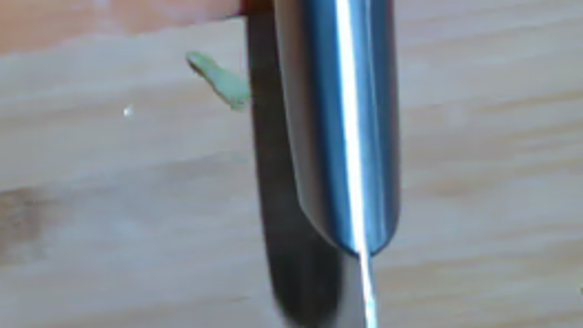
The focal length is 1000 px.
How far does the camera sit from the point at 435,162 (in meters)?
0.220

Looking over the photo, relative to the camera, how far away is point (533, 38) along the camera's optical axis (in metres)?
0.228

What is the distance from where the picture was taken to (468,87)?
224 millimetres

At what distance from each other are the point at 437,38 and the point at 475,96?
1.5 cm

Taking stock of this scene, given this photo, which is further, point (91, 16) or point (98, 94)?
point (91, 16)

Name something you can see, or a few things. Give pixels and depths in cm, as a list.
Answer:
- knife (331, 14): 17.2 cm
- green garlic (218, 83): 21.5 cm

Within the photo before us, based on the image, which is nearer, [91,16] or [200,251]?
[200,251]

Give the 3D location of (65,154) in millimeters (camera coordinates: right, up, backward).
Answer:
(-47, 2, -207)

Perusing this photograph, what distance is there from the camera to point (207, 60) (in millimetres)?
216

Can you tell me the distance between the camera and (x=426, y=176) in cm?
21.9

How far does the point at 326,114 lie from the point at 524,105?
0.229 ft

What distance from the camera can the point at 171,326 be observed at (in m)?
0.204

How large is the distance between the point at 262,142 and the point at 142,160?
26 mm

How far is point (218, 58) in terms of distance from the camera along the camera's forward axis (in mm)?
216

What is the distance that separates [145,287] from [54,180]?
0.029 m

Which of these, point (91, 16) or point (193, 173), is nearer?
point (193, 173)

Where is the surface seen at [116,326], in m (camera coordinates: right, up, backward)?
(-0.036, -0.033, -0.202)

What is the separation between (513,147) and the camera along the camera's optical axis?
223 millimetres
